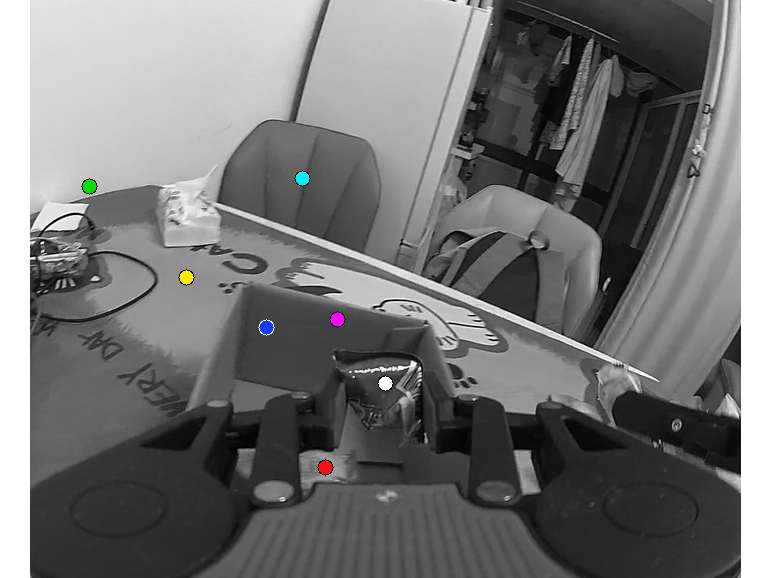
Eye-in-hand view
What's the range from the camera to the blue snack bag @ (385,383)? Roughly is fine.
5 in.
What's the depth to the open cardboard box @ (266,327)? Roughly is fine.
11 in.
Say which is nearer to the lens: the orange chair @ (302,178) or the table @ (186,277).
The table.
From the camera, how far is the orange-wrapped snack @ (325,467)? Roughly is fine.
9 in.
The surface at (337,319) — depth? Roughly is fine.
12 in.
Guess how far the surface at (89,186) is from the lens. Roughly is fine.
23 in.
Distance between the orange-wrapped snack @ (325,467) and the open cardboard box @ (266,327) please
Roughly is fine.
5 in.
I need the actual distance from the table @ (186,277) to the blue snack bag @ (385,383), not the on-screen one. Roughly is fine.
16 in.
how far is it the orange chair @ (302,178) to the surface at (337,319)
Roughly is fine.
36 in.
